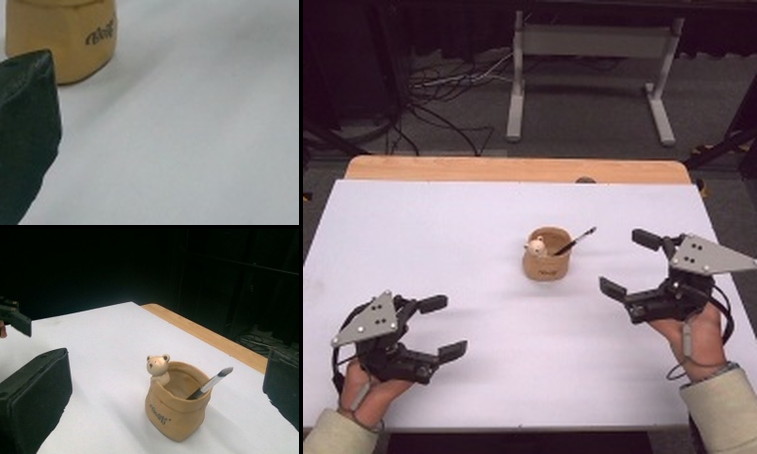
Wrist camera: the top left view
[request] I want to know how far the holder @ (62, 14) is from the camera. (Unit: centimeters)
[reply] 26.3 cm
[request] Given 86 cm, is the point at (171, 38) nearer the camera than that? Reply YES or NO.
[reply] YES
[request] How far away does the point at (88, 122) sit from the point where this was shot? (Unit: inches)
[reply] 10.5 in
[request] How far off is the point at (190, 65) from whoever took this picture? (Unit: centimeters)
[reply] 32.8 cm
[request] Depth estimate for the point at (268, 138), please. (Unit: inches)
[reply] 10.2 in
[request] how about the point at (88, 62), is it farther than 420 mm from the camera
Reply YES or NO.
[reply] NO
